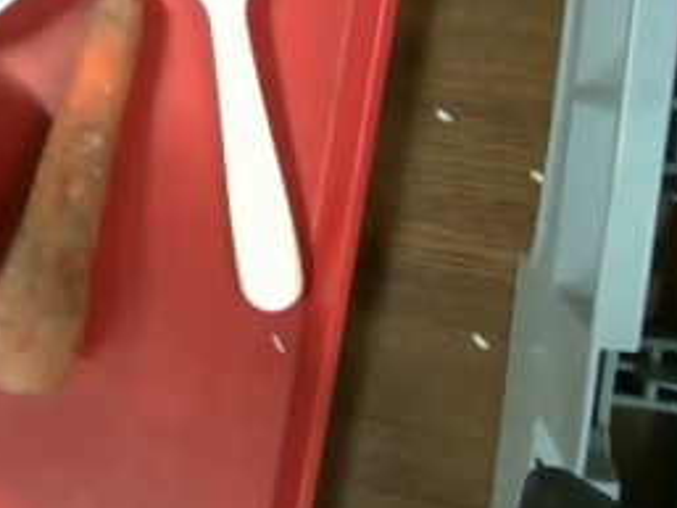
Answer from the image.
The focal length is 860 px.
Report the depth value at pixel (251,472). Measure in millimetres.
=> 316 mm
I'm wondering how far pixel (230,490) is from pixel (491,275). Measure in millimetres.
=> 122 mm
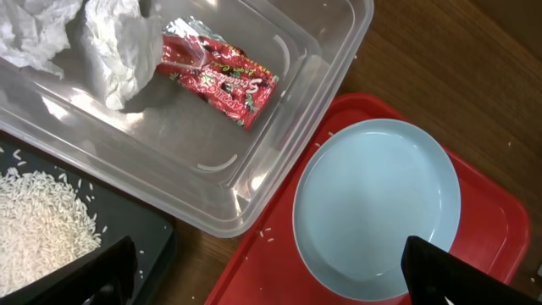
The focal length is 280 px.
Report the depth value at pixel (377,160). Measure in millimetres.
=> 291 mm
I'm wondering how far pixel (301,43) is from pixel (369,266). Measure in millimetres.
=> 243 mm
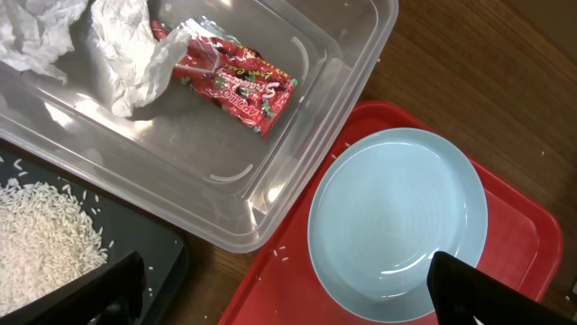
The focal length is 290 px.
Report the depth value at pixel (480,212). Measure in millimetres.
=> 293 mm
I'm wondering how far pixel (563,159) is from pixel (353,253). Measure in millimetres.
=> 271 mm
